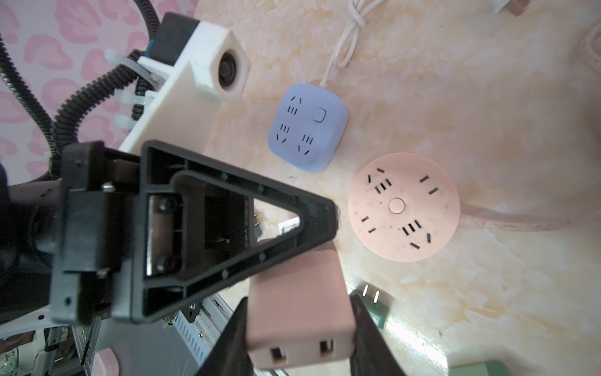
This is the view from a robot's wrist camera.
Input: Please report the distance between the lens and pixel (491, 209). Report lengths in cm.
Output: 19.2 centimetres
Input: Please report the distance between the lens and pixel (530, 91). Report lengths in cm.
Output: 18.5 centimetres
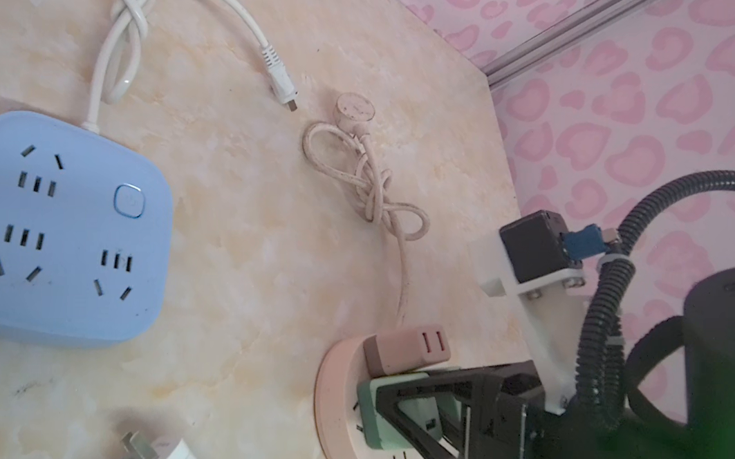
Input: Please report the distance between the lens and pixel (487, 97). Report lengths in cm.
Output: 79.8 centimetres
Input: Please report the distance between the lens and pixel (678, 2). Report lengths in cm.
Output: 72.9 centimetres
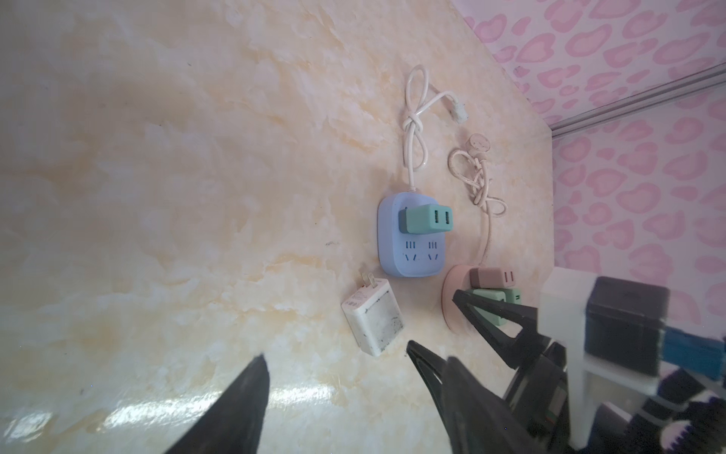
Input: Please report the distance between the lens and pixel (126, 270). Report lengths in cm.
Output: 17.9 centimetres
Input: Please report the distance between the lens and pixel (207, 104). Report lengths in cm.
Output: 21.9 centimetres
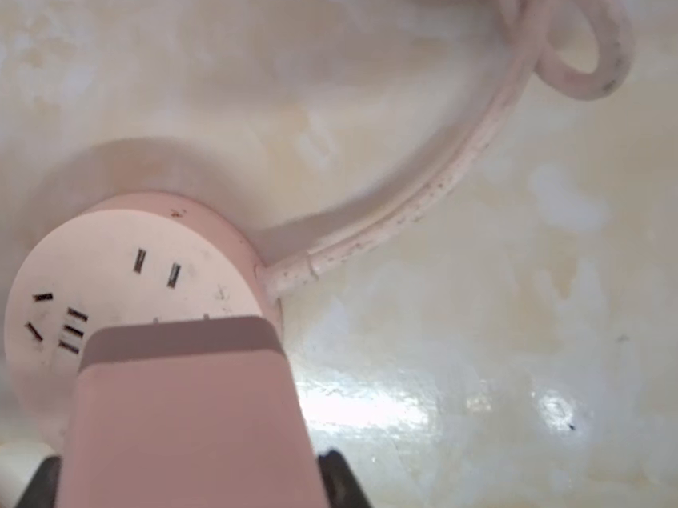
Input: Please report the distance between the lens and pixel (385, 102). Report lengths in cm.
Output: 19.0 centimetres
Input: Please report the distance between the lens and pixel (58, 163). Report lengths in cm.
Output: 19.1 centimetres
